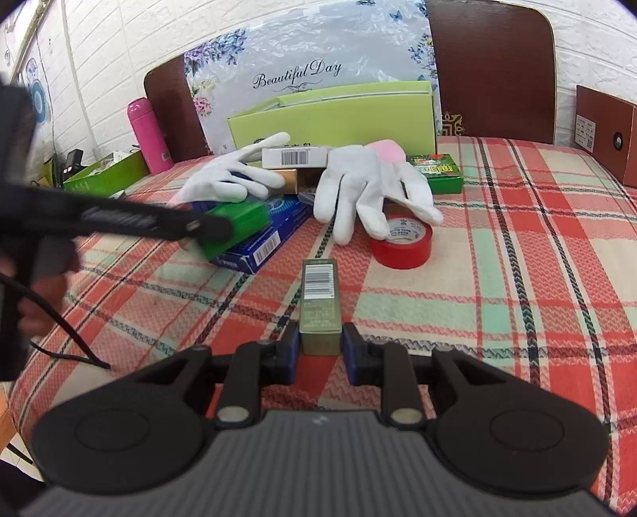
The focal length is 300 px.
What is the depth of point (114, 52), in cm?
52.3
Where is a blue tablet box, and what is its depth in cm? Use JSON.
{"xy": [246, 257], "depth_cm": 22.5}
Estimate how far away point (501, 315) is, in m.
0.16
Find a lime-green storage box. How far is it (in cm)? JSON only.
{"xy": [131, 169], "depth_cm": 59.7}
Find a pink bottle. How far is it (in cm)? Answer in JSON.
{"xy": [142, 117], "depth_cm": 54.1}
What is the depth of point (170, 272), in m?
0.26
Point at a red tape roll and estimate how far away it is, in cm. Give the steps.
Location: (405, 248)
Edges: (371, 239), (431, 244)
Size in pixels = sqrt((431 - 371)**2 + (244 - 239)**2) = 60 px
Actual size ~ 4.4 cm
Depth = focal length * actual size / size in pixels = 300 * 4.4 / 60 = 22.0 cm
